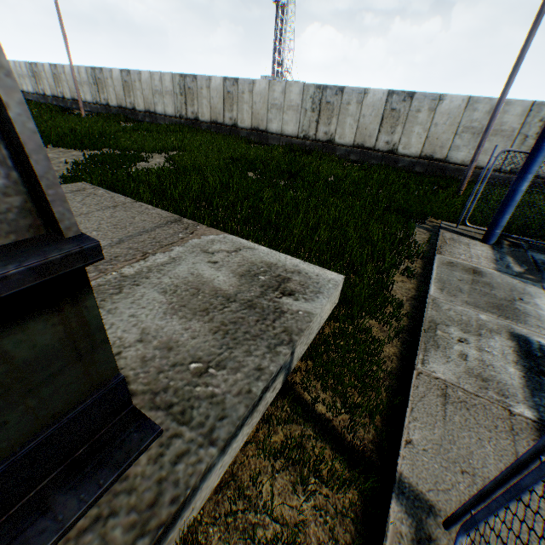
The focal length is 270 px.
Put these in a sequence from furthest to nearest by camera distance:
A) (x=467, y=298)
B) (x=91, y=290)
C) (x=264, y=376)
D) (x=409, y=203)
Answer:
(x=409, y=203) → (x=467, y=298) → (x=264, y=376) → (x=91, y=290)

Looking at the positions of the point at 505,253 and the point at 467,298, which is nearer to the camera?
the point at 467,298

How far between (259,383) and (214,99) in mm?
22052

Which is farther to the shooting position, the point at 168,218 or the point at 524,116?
the point at 524,116

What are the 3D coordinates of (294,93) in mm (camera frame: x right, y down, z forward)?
(1321, -10905, 16578)

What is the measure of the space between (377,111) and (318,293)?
49.8 feet

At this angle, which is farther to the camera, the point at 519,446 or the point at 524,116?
the point at 524,116

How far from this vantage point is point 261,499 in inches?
90.4

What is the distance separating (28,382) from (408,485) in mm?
2893

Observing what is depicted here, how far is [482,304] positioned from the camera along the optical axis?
15.6 ft

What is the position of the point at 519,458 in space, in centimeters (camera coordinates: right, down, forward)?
(142, 107, 157)

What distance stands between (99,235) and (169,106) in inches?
867

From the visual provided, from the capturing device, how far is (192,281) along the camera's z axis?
3.69 metres

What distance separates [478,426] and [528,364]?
154 cm

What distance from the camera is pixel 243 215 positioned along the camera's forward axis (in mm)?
7137

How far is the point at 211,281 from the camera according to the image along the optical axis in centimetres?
373

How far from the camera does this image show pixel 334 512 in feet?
7.48

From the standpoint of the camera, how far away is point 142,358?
2.58 meters

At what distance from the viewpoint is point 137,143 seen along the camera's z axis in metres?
13.6

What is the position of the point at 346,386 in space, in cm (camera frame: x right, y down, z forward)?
(85, 131, 313)

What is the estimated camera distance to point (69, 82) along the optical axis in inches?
1053

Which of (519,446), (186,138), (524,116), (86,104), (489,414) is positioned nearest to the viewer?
(519,446)

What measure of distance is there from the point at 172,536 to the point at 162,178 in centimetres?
904
